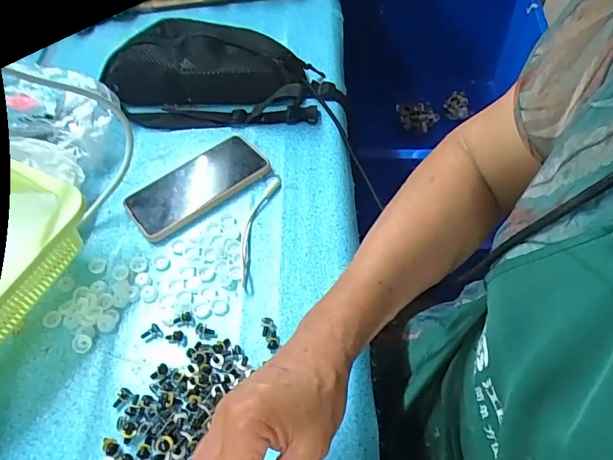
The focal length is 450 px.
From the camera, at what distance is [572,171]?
0.746 feet

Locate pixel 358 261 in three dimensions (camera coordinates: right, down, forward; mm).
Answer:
(38, 23, 327)

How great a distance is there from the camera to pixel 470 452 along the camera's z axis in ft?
1.135

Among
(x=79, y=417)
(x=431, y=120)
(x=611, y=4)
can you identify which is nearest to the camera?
(x=611, y=4)

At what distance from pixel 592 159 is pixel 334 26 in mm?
524

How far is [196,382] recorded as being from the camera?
0.382 metres

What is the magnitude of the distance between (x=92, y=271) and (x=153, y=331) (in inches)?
4.15

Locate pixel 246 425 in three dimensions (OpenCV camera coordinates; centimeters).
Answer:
(-3.2, 10.6, 24.1)

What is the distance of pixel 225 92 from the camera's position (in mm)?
568

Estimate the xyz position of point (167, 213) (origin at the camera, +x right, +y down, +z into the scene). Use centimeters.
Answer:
(-15.1, -1.8, 48.7)

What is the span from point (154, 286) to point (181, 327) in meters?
0.056

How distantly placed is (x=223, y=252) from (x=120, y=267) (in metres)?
0.108

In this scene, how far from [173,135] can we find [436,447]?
1.527 ft

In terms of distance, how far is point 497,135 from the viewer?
338 millimetres

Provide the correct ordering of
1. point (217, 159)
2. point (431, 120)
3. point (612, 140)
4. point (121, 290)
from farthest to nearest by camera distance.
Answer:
point (431, 120) > point (217, 159) > point (121, 290) > point (612, 140)

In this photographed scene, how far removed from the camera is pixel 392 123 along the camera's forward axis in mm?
1189

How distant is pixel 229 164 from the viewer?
51.3 cm

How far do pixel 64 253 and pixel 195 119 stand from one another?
0.232m

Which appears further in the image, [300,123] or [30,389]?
[300,123]

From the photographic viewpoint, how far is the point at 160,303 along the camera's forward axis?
0.438 metres

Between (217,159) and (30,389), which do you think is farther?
(217,159)

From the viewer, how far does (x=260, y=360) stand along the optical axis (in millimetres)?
396

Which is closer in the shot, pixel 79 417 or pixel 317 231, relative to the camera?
pixel 79 417
